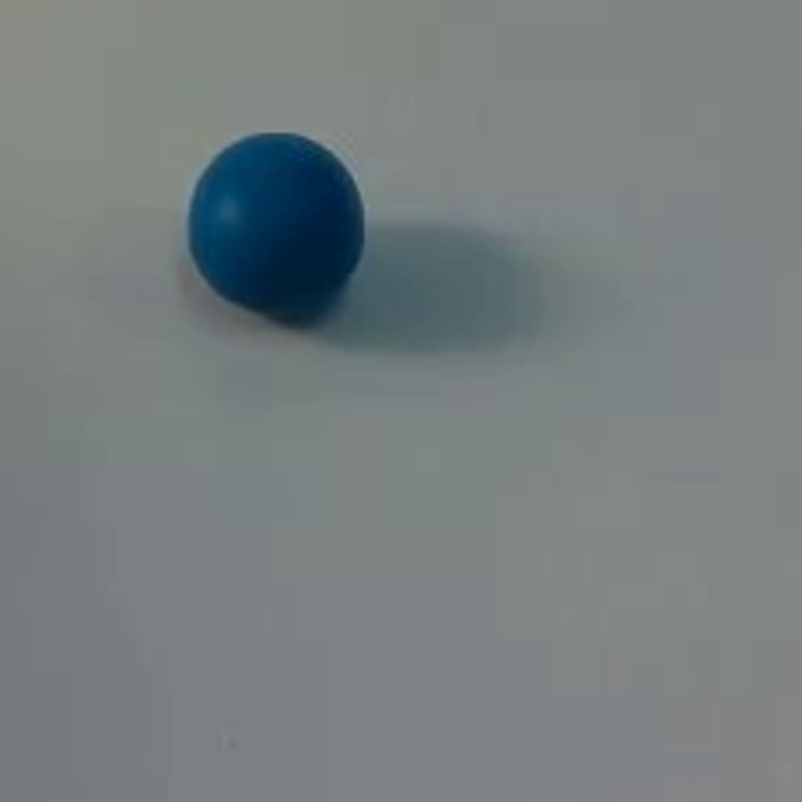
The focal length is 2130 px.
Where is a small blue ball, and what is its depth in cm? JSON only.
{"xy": [271, 225], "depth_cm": 48.8}
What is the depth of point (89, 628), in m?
0.462
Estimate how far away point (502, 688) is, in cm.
44.9
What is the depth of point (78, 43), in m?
0.588
